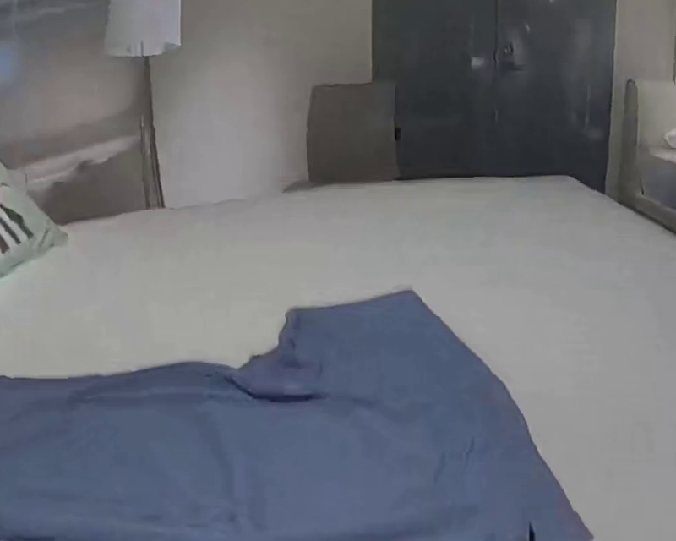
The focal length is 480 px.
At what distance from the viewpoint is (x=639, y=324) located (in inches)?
16.30

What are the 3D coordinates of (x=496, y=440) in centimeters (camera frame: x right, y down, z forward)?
(10.0, 11.1, 28.7)

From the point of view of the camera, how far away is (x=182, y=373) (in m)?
0.429

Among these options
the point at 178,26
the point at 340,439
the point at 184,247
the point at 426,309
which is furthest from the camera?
the point at 178,26

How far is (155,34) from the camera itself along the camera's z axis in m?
2.058

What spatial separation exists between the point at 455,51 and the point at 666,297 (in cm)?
251.3

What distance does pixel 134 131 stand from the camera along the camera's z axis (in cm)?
267.5

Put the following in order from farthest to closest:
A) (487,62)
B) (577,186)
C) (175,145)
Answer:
(175,145), (487,62), (577,186)

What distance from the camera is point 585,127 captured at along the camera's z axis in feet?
8.582

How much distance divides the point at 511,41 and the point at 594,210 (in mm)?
2087

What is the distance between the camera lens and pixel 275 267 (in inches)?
27.89

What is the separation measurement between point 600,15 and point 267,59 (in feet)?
6.462

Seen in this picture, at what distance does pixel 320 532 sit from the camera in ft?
0.794

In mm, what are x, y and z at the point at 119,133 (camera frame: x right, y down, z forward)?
(-1249, -768, 2530)

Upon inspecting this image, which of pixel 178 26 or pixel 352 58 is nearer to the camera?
pixel 178 26

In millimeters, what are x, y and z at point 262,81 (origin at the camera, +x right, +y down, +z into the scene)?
(-497, -1102, 2764)

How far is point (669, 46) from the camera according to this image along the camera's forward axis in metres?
2.326

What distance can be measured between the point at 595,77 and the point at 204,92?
2.336 meters

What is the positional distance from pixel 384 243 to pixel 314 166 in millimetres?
1326

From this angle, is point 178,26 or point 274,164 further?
point 274,164

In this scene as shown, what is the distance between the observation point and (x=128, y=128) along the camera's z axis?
261.1cm

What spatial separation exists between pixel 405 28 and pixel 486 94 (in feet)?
2.026

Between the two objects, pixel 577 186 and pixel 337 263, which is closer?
pixel 337 263
